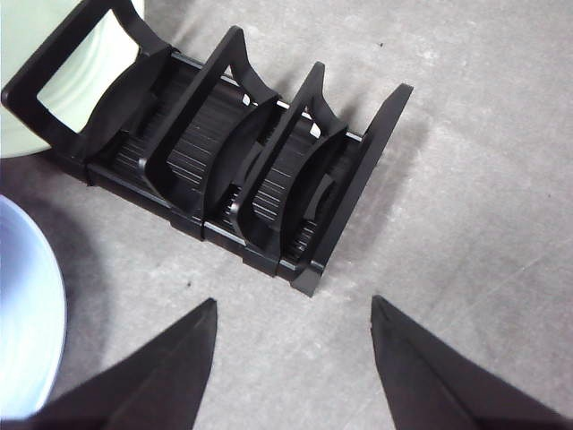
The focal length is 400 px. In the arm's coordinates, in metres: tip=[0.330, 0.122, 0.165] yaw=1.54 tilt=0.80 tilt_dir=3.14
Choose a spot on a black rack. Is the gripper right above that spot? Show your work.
Black rack: pixel (257, 175)
Where the gripper would land: (298, 354)
Error right in the picture: about -0.020 m
Error up in the picture: about 0.077 m
Picture right, in the arm's axes = (cos(yaw), sin(yaw)) = (cos(1.54), sin(1.54)) = (0.031, 1.000)
Picture up, in the arm's axes = (-sin(yaw), cos(yaw)) = (-1.000, 0.031)
Move = error right * picture right + error up * picture up = -0.020 * (0.031, 1.000) + 0.077 * (-1.000, 0.031) = (-0.078, -0.018) m
New position = tip + move = (0.330, 0.122) + (-0.078, -0.018) = (0.252, 0.104) m
Distance to move = sqrt((-0.078)^2 + (-0.018)^2) = 0.080 m
Lined up (within 0.02 m)? 0.080 >= 0.02, so no
